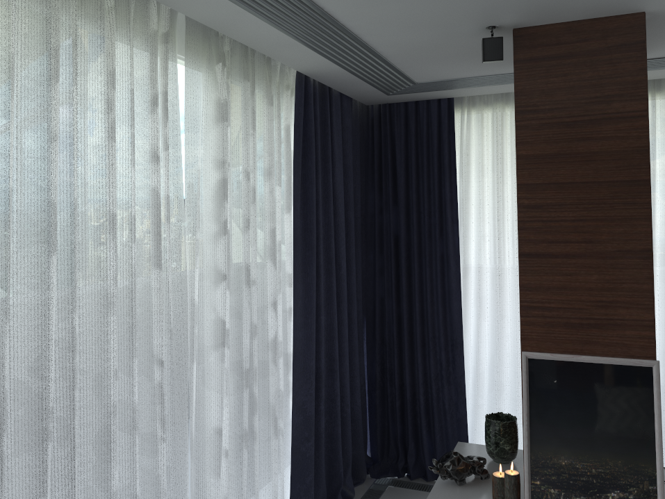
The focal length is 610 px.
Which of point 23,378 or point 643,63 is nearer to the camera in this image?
point 23,378

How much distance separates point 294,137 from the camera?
3.25 m

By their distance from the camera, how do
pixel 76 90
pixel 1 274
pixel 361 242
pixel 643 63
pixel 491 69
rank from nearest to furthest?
1. pixel 1 274
2. pixel 76 90
3. pixel 643 63
4. pixel 491 69
5. pixel 361 242

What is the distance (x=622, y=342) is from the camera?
2445 millimetres

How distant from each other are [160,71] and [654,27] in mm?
2042

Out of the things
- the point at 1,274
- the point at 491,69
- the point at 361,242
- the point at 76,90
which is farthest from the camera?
the point at 361,242

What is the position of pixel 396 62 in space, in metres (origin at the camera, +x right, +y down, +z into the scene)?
(0.32, -0.95, 3.05)

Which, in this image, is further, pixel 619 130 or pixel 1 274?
pixel 619 130

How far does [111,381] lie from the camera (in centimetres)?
199

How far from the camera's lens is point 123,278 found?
2.10 metres

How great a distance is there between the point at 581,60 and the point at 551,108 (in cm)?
22

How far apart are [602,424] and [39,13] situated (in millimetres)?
2458

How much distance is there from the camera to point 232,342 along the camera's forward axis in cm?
278

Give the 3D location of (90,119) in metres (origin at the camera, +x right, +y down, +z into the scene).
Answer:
(-0.78, -0.42, 1.94)

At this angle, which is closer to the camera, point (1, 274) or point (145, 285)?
point (1, 274)

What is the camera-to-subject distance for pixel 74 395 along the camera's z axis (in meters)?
1.89

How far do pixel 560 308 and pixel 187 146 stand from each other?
1637mm

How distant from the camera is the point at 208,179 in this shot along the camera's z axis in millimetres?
2556

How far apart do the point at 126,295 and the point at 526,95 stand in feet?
5.76

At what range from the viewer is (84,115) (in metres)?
1.94

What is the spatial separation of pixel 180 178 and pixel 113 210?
424mm

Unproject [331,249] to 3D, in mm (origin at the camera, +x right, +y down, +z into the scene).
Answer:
(-9, -4, 3656)

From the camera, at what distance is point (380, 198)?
428 cm
